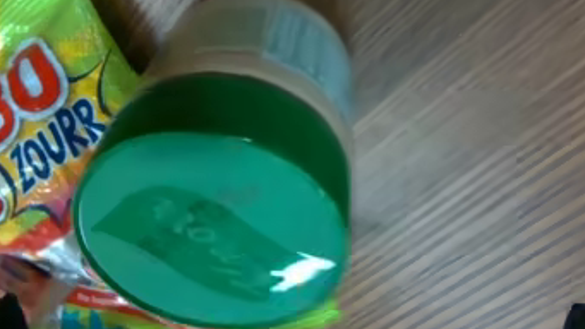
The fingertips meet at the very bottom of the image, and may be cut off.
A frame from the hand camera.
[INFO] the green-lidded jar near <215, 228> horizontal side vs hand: left
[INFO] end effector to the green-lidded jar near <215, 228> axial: 33 millimetres
